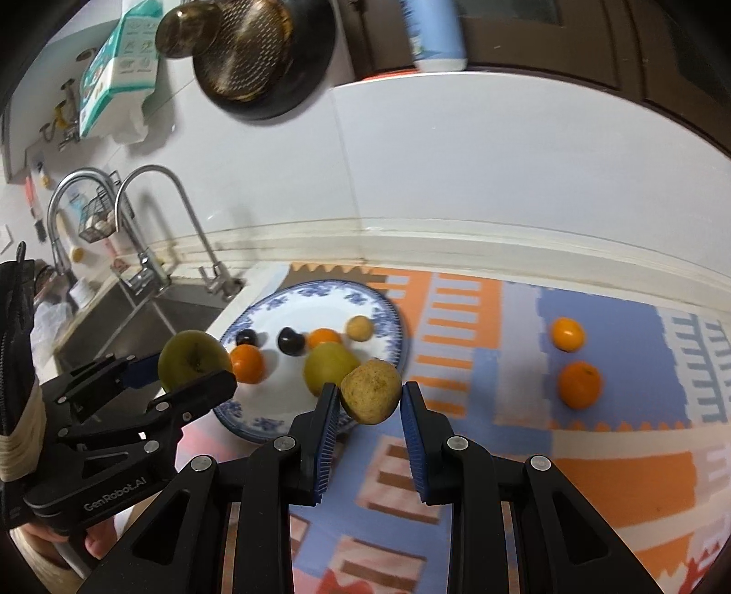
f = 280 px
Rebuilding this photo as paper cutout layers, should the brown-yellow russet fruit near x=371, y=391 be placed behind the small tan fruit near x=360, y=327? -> no
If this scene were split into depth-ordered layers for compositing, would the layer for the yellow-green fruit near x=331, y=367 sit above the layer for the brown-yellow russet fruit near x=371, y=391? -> no
